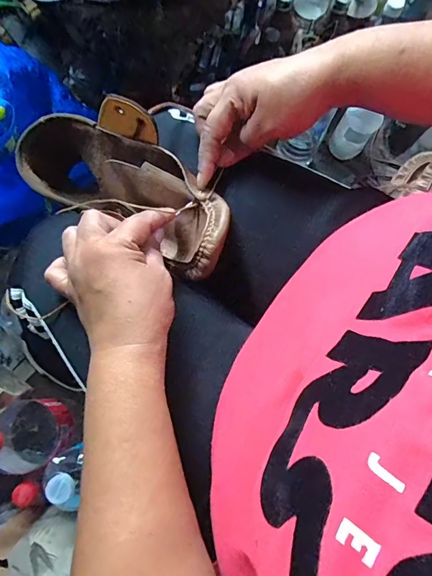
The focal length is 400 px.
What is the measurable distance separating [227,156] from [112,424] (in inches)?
9.08

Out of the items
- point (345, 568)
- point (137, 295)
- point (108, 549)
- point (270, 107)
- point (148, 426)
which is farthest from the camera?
point (270, 107)

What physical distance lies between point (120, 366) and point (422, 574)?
0.626 ft

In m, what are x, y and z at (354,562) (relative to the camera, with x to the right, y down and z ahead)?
(0.043, 0.085, 0.125)

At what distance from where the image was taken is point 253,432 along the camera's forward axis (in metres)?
0.233

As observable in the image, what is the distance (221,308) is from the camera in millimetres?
367

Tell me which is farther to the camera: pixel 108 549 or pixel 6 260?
pixel 6 260

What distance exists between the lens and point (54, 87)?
67.9 centimetres

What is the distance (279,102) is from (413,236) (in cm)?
15.6

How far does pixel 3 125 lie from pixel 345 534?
48.7cm

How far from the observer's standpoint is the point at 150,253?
1.010 feet

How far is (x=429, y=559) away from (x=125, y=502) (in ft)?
0.526

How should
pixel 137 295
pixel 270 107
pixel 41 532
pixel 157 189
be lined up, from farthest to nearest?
1. pixel 41 532
2. pixel 157 189
3. pixel 270 107
4. pixel 137 295

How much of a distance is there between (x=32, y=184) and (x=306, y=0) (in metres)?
0.671

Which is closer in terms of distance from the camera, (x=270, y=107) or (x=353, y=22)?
(x=270, y=107)

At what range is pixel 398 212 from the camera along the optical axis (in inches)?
10.24

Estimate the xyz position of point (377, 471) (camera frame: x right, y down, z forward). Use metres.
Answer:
(0.054, 0.061, 0.134)

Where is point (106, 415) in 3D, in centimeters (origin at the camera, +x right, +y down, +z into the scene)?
(-6.8, 7.9, 24.9)

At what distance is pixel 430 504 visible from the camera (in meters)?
0.123

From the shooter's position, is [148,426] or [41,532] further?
[41,532]

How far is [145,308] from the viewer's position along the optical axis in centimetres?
27.4

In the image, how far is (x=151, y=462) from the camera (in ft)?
0.785

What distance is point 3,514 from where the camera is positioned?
56.3 cm
